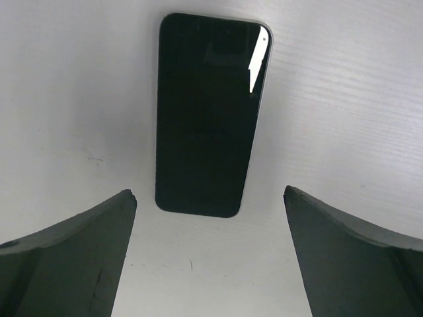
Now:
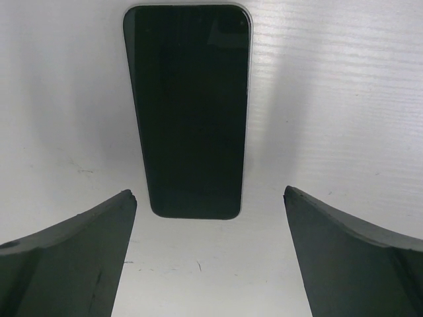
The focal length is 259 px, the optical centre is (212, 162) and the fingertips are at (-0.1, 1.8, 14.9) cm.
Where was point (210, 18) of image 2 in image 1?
[238, 31]
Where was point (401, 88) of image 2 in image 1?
[389, 112]
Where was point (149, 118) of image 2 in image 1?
[167, 114]
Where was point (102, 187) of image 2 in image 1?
[109, 177]
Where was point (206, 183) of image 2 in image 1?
[211, 181]
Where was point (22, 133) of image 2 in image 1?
[40, 115]
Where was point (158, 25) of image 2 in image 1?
[191, 31]
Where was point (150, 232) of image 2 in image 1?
[147, 227]
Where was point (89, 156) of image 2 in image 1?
[102, 145]
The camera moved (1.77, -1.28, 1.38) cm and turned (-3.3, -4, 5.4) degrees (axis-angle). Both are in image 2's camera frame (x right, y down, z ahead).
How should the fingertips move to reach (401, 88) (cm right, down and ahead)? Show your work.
Match in image 1: (389, 112)
Lens distortion: small
With the camera's turn undone = (389, 112) rotated by (3.3, 4, -5.4) degrees = (413, 75)
Disparity in y = 75 − 88 = -13 px
Pixels from centre = 75 − 162 = -87 px
Depth = (focal length × move down − pixels from centre × move ahead) / disparity = (259 × (-1.28) − (-87) × 1.38) / (-13) = (-331.52 − (-120.06)) / (-13) = -211.46 / (-13) = 16.3 cm
Right of the camera ≈ 12.1 cm
Down from the camera ≈ -4.7 cm
Offset = (right, down, depth) − fingertips = (12.1, -4.7, 16.3) − (-0.1, 1.8, 14.9) = (12.2, -6.5, 1.4) cm
Would the fingertips close on that exact spot? no
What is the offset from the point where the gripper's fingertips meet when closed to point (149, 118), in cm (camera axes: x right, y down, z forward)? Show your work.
Match in image 1: (167, 114)
Lens distortion: small
With the camera's turn undone = (167, 114) rotated by (3.3, 4, -5.4) degrees = (180, 103)
Disparity in x = 180 − 149 = 31 px
Pixels from centre = 180 − 212 = -32 px
Depth = (focal length × move right − pixels from centre × move ahead) / disparity = (259 × 1.77 − (-32) × 1.38) / 31 = (458.43 − (-44.16)) / 31 = 502.59 / 31 = 16.2 cm
Right of the camera = (x − centre x) × depth / focal length = (149 − 212) × 16.2 / 259 = -3.9 cm
Down from the camera = (y − centre y) × depth / focal length = (118 − 162) × 16.2 / 259 = -2.8 cm
Offset = (right, down, depth) − fingertips = (-3.9, -2.8, 16.2) − (-0.1, 1.8, 14.9) = (-3.8, -4.6, 1.3) cm
Would the fingertips close on that exact spot? no
